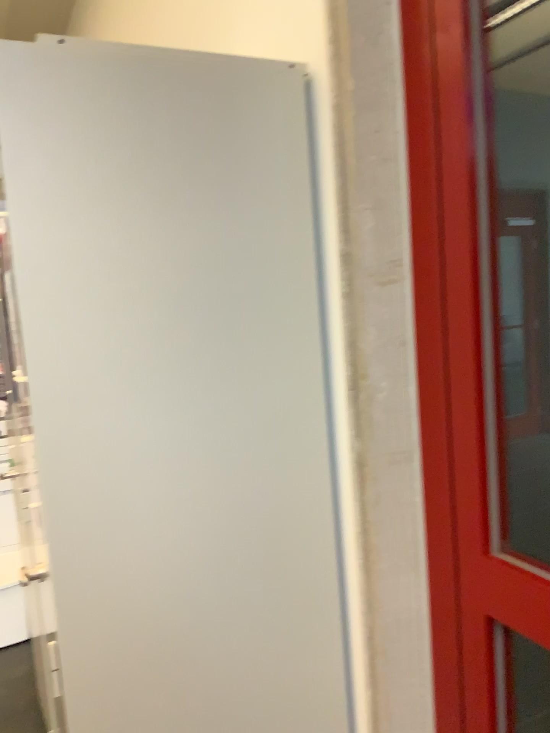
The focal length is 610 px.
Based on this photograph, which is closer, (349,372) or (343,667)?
(349,372)

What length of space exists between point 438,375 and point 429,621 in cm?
43

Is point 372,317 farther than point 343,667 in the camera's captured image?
No

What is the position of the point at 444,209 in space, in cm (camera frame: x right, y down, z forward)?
(25, -22, 90)

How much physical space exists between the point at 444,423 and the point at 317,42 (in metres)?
0.71

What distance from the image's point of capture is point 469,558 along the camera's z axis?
3.10 feet

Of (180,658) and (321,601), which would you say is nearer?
(180,658)

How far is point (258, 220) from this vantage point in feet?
3.38

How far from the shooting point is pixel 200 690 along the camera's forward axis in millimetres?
1034

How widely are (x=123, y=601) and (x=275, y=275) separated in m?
0.59

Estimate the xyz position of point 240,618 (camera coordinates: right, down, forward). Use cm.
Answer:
(-6, 45, 105)

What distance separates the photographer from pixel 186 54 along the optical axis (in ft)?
3.21

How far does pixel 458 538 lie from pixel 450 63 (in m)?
0.72

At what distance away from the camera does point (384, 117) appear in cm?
98

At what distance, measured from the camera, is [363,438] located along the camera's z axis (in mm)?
1043

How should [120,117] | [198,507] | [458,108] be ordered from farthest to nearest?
[198,507] > [120,117] > [458,108]

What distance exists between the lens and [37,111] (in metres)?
0.88

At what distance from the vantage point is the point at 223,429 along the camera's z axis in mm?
1023

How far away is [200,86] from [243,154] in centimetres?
12

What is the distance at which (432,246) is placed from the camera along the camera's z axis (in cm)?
94

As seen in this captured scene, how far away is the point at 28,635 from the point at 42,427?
2349 millimetres

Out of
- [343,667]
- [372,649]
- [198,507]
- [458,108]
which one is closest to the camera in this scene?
[458,108]

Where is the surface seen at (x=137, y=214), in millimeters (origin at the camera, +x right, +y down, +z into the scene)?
(-212, -224, 945)
